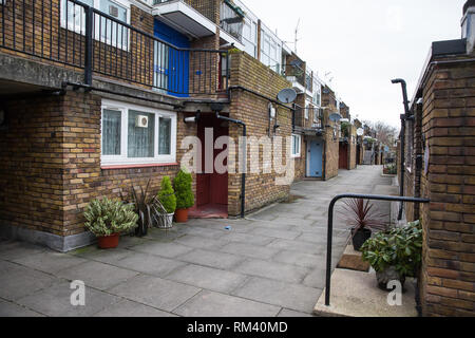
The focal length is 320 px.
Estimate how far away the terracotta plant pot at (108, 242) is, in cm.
487.5
